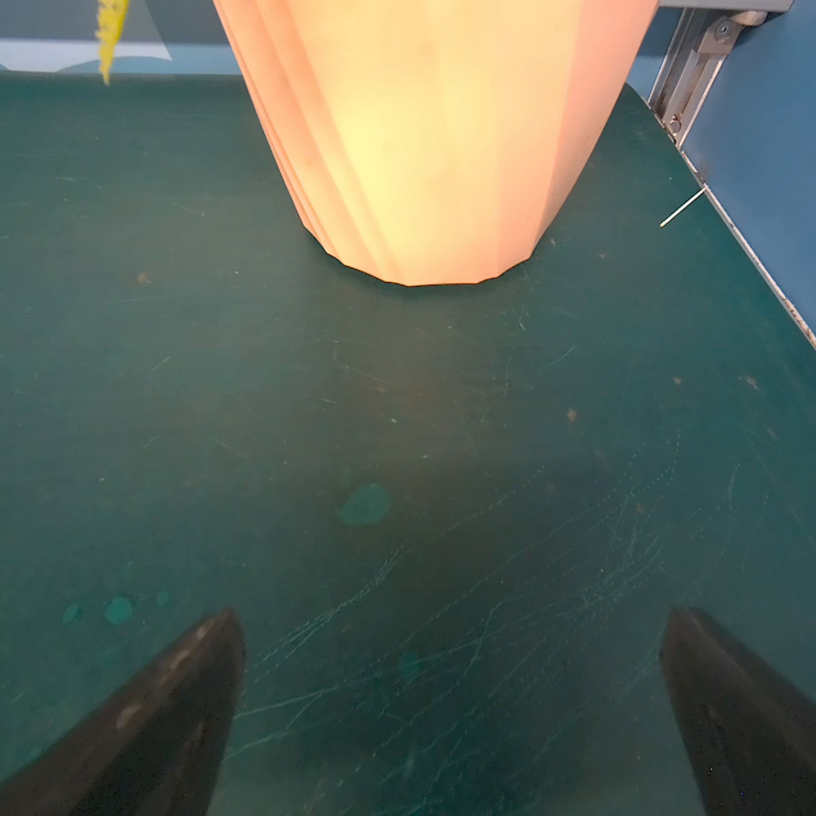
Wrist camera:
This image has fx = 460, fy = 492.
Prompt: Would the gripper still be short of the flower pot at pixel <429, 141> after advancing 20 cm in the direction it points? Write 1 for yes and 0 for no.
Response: 0

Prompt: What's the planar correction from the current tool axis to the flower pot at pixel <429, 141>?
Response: left: 0.8 cm, then up: 8.8 cm

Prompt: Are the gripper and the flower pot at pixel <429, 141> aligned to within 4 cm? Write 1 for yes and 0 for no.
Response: 0

